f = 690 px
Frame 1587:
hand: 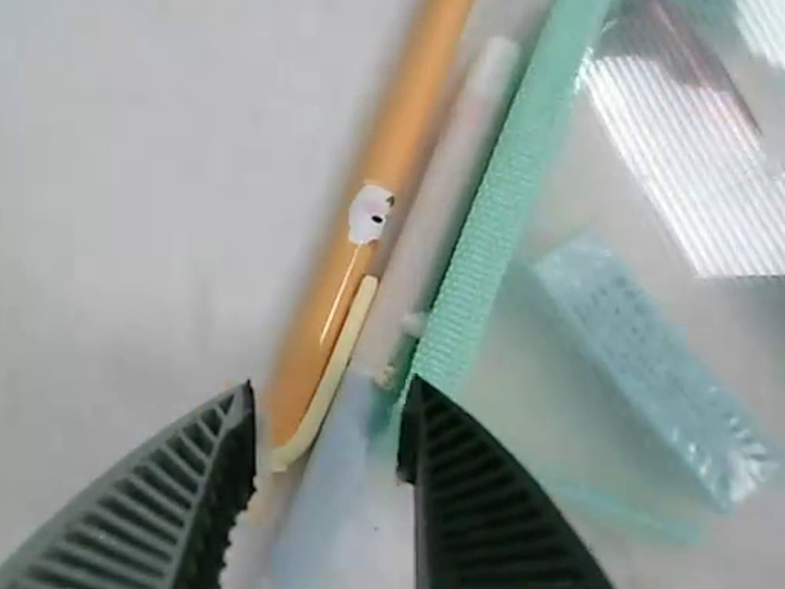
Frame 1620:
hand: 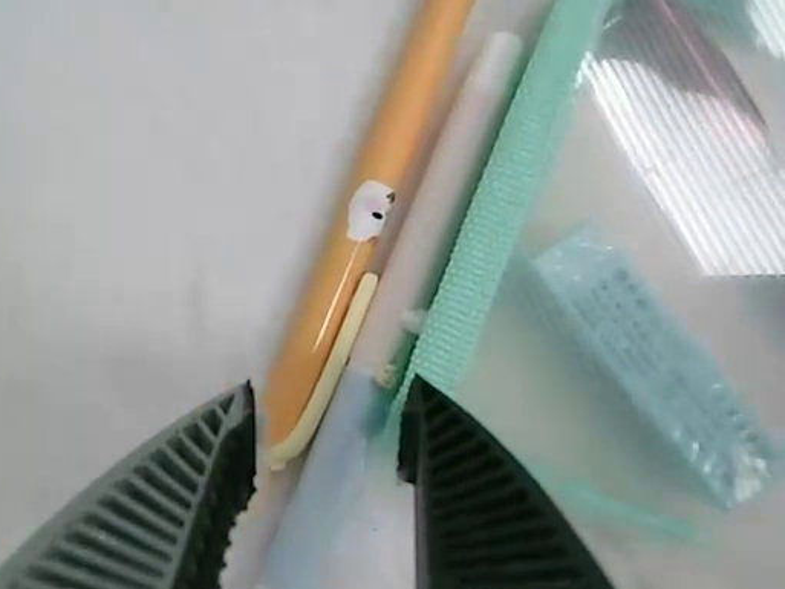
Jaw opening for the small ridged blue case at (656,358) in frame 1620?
1.9 cm
